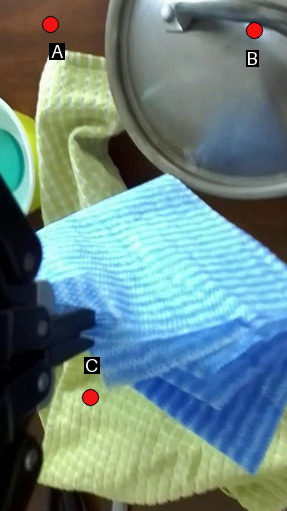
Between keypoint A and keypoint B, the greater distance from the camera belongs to keypoint A.
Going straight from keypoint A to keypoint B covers 222 mm.
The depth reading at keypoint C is 410 mm.
